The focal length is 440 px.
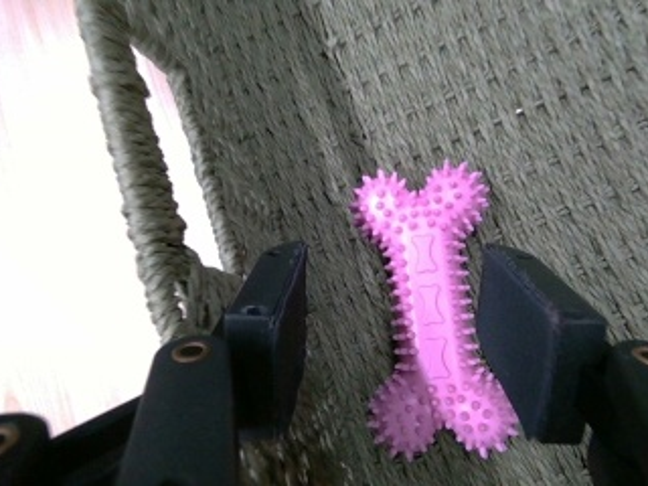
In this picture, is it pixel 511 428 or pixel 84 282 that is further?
pixel 84 282

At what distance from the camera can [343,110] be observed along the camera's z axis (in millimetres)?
223

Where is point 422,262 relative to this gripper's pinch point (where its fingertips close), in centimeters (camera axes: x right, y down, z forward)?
(2.5, 0.1, 6.5)

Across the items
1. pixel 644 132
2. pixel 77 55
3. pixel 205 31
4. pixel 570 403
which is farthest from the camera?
pixel 77 55

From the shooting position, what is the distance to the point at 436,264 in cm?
17.6

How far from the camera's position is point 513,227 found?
19.7 cm

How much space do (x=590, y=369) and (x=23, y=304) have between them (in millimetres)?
287

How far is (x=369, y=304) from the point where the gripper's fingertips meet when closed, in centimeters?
9.7

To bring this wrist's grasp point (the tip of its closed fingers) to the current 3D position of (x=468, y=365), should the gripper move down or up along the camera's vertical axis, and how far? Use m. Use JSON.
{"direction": "down", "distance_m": 0.041}

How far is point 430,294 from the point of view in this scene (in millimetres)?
174

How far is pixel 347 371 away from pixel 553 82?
168mm

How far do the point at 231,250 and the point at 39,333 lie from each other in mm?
173

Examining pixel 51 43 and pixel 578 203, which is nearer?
pixel 578 203

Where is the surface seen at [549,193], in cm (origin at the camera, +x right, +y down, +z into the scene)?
(10.3, -2.3, 19.5)

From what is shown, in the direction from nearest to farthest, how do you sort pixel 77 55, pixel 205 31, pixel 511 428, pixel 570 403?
pixel 570 403, pixel 511 428, pixel 205 31, pixel 77 55

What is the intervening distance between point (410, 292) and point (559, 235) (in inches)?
3.00

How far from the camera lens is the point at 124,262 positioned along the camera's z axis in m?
0.246

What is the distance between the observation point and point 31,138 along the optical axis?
274 millimetres

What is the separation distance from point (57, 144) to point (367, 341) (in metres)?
0.216

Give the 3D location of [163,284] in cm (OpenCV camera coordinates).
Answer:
(-3.6, 0.9, 10.2)

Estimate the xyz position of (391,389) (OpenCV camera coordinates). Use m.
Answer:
(0.027, 0.058, 0.174)

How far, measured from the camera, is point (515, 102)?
20.5cm

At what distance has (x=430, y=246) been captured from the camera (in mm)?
177

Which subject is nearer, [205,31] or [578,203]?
[578,203]

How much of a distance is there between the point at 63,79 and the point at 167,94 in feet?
0.237

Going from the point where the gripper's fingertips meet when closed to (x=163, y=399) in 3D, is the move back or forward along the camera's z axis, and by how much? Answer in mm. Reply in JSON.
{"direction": "back", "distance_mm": 54}

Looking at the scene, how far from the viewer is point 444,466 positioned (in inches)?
7.41
